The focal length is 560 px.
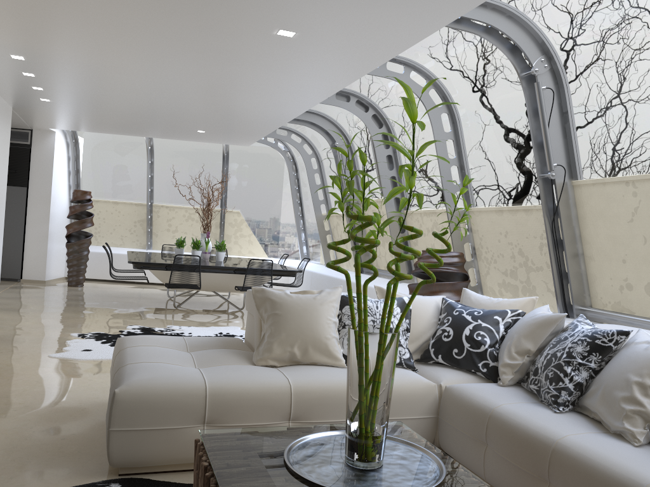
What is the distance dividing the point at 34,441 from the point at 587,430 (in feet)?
9.62

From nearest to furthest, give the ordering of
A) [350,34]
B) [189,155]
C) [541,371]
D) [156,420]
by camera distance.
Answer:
1. [156,420]
2. [541,371]
3. [350,34]
4. [189,155]

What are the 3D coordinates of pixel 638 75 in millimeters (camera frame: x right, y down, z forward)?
(2277, -1222, 4083)

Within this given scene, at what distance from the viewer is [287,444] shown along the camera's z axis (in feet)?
7.52

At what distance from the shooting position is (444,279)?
5839 millimetres

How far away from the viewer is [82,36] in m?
5.01

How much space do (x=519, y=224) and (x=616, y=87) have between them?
5.46ft

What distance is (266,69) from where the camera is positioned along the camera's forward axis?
5.59 m

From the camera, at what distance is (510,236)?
18.9 ft

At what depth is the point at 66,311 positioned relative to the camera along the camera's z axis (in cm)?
775

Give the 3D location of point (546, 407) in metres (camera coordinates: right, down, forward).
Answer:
(1.15, 0.85, 2.92)

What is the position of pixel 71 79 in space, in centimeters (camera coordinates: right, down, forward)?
(-297, -192, 659)

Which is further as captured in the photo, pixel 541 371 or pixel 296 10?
pixel 296 10

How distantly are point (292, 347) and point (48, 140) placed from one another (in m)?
9.22

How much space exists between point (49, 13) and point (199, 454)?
12.8ft

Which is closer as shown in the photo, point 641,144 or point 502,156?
point 641,144

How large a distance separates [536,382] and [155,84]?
5305 millimetres

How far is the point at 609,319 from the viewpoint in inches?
183

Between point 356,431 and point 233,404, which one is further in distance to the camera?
point 233,404

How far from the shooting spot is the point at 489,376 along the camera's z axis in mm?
3495

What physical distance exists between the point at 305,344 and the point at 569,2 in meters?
3.17

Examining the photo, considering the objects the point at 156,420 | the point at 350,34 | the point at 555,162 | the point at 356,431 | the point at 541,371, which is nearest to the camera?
the point at 356,431

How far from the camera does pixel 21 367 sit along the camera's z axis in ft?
15.5
